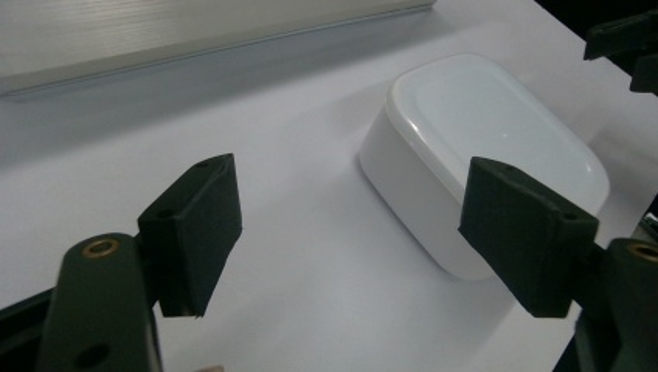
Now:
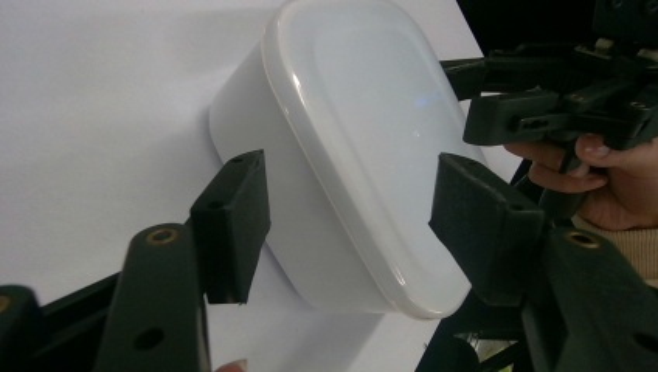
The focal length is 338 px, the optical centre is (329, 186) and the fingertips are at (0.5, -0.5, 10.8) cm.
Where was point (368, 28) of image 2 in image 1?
[455, 75]
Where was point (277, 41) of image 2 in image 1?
[393, 101]
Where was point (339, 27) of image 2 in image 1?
[433, 80]
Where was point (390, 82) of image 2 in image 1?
[478, 106]
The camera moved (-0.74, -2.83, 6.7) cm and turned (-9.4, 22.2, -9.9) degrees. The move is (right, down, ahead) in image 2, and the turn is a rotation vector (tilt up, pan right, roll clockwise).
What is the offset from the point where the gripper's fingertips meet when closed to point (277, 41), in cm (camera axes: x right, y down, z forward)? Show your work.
Match in image 1: (393, 101)
Lens distortion: small
With the camera's turn undone = (393, 101) rotated by (9.4, -22.2, 9.9) degrees = (280, 41)
Disparity in x = 280 - 277 = 3 px, too small to triangulate
Depth by eye ≈ 10.0 cm
Right of the camera = (x - centre x) × depth / focal length = (277 - 329) × 10.0 / 338 = -1.5 cm
Down from the camera = (y - centre y) × depth / focal length = (41 - 186) × 10.0 / 338 = -4.3 cm
Offset = (right, down, depth) - fingertips = (-1.5, -4.3, 10.0) - (0.5, -0.5, 10.8) = (-2.0, -3.8, -0.8) cm
Would closing now pinch that exact spot? no
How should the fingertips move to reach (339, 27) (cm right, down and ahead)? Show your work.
Match in image 1: (433, 80)
Lens distortion: small, but the parallax is too slight for a reliable depth
Depth by eye ≈ 12.1 cm
Right of the camera = (x - centre x) × depth / focal length = (339 - 329) × 12.1 / 338 = 0.4 cm
Down from the camera = (y - centre y) × depth / focal length = (27 - 186) × 12.1 / 338 = -5.7 cm
Offset = (right, down, depth) - fingertips = (0.4, -5.7, 12.1) - (0.5, -0.5, 10.8) = (-0.1, -5.2, 1.3) cm
Would closing now pinch that exact spot? no
